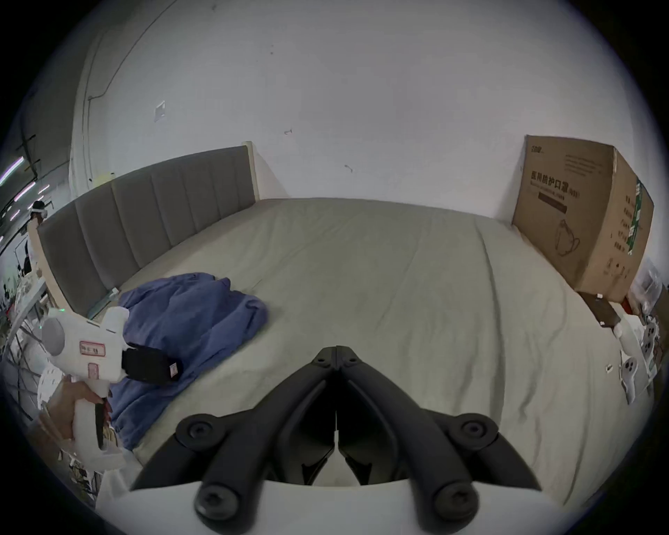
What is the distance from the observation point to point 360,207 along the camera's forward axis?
33.77 inches

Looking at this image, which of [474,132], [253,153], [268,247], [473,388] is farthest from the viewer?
[253,153]

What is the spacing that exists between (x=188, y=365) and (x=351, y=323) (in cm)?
27.8

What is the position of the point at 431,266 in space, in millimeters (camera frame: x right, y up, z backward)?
(234, 3, -440)

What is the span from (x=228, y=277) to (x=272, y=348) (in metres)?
0.251

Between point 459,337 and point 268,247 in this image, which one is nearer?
point 459,337

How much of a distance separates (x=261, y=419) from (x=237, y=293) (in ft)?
1.148

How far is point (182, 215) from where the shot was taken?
2.156 feet

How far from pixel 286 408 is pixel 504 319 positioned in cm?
41.1

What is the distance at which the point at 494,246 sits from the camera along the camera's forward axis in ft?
1.733

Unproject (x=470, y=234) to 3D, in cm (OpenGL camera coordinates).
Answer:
(49.5, 12.3, -60.6)

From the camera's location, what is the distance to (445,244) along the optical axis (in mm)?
535

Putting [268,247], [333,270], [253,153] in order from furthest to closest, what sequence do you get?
[253,153], [268,247], [333,270]

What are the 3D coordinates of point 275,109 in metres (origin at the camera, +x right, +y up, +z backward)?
(-0.330, 0.878, -0.839)

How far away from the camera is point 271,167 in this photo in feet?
3.421

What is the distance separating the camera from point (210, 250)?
1.859ft

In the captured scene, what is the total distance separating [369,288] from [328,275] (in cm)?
9.7

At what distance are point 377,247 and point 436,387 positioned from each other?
1.275 feet

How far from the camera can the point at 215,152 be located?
2.459 ft

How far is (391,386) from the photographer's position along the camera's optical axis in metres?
0.068

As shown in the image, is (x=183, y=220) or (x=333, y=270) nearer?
(x=333, y=270)

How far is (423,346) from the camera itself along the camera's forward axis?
0.867 feet

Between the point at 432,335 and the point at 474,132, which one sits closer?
the point at 432,335
